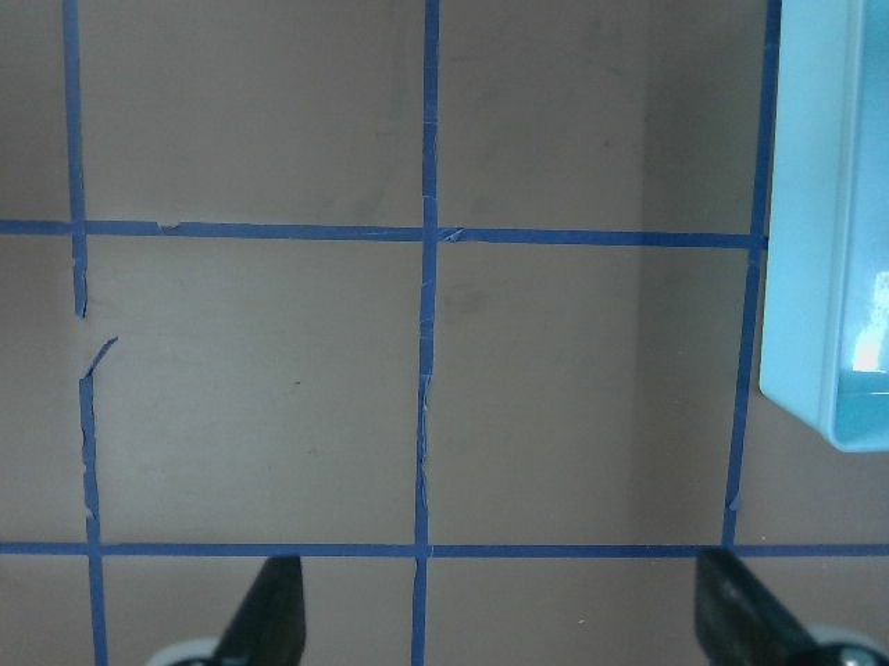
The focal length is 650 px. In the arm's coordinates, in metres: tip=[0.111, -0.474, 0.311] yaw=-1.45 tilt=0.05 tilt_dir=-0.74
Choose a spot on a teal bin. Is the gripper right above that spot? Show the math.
Teal bin: at (825, 326)
Going straight down, the gripper lands at: (448, 378)
Error right in the image ~ 0.233 m
Error up in the image ~ 0.038 m
Image right, in the arm's axes = (cos(yaw), sin(yaw)) = (cos(-1.45), sin(-1.45)) = (0.121, -0.993)
Image up, in the arm's axes = (-sin(yaw), cos(yaw)) = (0.993, 0.121)
Move = error right * image right + error up * image up = 0.233 * (0.121, -0.993) + 0.038 * (0.993, 0.121) = (0.066, -0.227) m
Goal = tip + move = (0.111, -0.474) + (0.066, -0.227) = (0.177, -0.701) m
Distance to move = sqrt(0.066**2 + (-0.227)**2) = 0.236 m
Lined up (within 0.02 m)? 0.236 >= 0.02, so no
